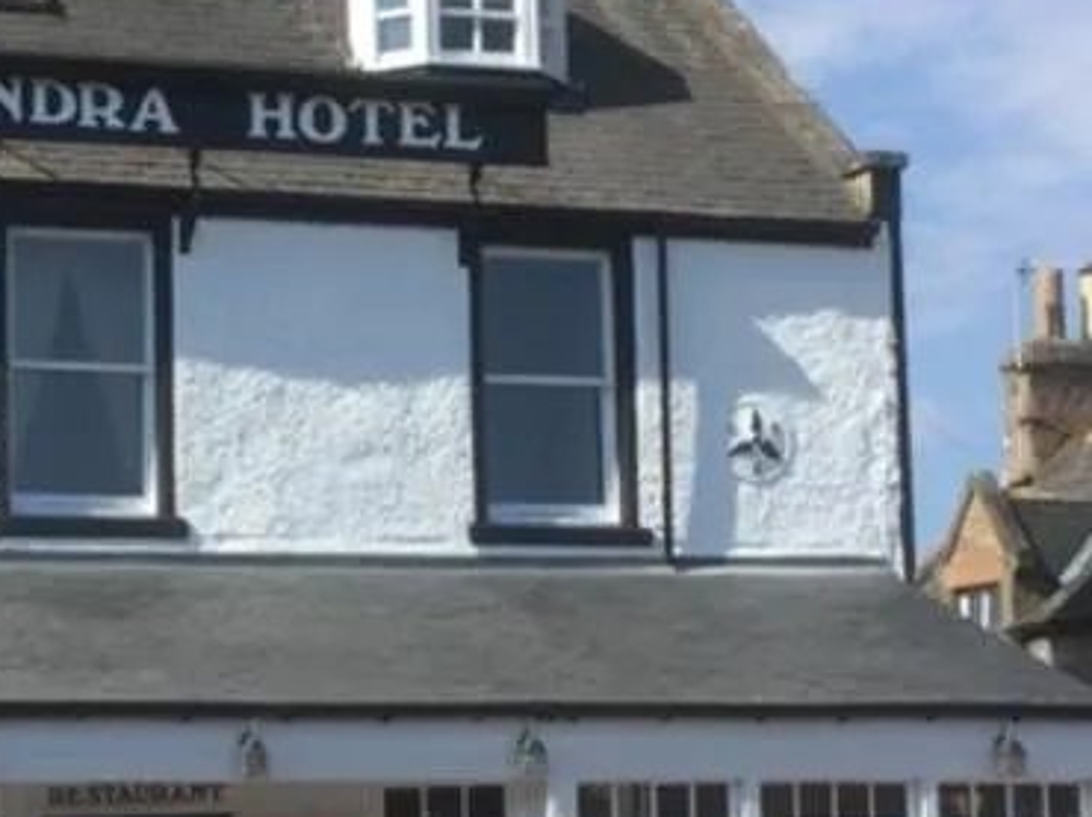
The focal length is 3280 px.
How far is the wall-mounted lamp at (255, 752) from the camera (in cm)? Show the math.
Endpoints: (250, 725), (256, 779)
Real size ≈ 31.5 cm
Size in the image = √((256 − 250)² + (779 − 725)²) = 54 px
Depth = focal length × real size / size in the image = 3280 × 31.5 / 54 = 1913.3 cm
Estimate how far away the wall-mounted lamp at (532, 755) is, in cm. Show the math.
Endpoints: (530, 724), (530, 780)
Real size ≈ 33.0 cm
Size in the image = 780 − 724 = 56 px
Depth = focal length × real size / size in the image = 3280 × 33.0 / 56 = 1932.9 cm
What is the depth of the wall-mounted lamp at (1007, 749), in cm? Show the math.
Endpoints: (1009, 723), (1009, 781)
Real size ≈ 35.7 cm
Size in the image = 781 − 723 = 58 px
Depth = focal length × real size / size in the image = 3280 × 35.7 / 58 = 2018.9 cm
